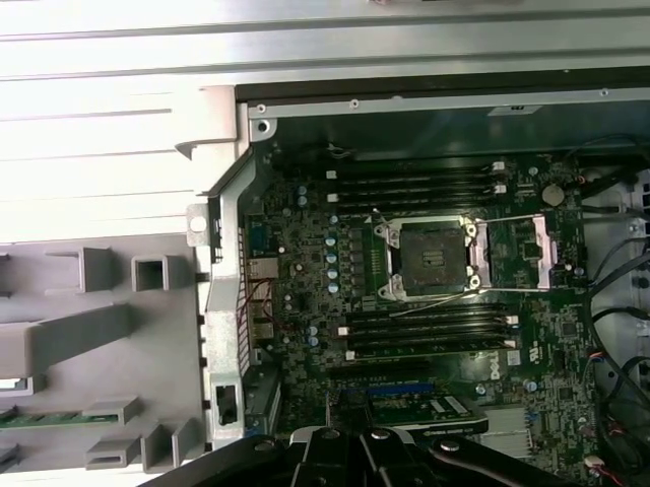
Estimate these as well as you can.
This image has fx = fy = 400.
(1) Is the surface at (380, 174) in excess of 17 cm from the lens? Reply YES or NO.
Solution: YES
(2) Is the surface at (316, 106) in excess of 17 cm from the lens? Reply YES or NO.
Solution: YES
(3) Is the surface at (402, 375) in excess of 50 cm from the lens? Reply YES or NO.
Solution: NO
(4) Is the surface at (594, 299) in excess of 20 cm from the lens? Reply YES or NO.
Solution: YES
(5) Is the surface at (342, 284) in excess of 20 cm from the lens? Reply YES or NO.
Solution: YES
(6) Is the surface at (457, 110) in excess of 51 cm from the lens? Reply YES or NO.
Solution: NO
